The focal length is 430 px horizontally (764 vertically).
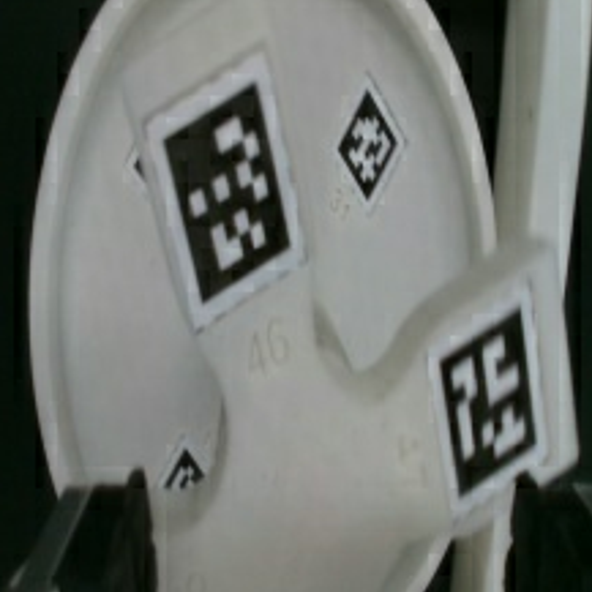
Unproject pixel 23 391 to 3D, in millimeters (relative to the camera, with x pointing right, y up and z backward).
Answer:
(-123, -24, -197)

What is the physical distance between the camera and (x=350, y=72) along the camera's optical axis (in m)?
0.191

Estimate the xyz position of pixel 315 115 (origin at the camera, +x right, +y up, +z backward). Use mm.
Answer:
(9, 45, -192)

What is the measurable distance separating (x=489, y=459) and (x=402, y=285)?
0.108m

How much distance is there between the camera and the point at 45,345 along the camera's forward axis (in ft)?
0.596

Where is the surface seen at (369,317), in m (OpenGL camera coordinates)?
(0.035, -0.006, -0.206)

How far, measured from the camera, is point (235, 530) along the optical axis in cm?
9.5

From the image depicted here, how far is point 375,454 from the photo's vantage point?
96mm

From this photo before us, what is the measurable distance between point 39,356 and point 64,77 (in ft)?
0.218

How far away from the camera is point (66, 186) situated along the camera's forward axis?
177mm

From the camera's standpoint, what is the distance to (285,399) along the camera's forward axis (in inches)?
3.64

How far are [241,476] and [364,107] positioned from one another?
0.130 m

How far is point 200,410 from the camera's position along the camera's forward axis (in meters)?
0.203

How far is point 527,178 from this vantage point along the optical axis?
0.184 meters

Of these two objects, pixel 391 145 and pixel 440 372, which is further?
pixel 391 145

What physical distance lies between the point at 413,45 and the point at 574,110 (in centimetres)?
6.8

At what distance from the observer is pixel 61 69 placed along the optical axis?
18.2 centimetres

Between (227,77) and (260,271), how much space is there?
22mm

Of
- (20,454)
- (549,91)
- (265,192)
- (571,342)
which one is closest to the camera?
(265,192)

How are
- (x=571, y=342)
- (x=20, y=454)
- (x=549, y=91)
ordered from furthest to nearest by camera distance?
(x=571, y=342) → (x=20, y=454) → (x=549, y=91)

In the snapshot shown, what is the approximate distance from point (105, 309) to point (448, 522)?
154 mm

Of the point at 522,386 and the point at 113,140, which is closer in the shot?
the point at 522,386

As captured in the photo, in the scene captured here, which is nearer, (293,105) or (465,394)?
(465,394)
